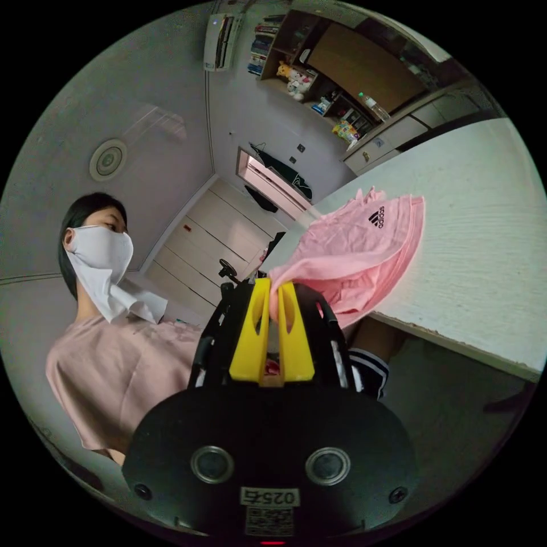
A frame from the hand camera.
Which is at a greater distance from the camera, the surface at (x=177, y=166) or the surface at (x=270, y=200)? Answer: the surface at (x=270, y=200)
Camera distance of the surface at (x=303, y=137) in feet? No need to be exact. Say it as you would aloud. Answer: four feet
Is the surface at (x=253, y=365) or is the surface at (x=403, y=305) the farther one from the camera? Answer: the surface at (x=403, y=305)
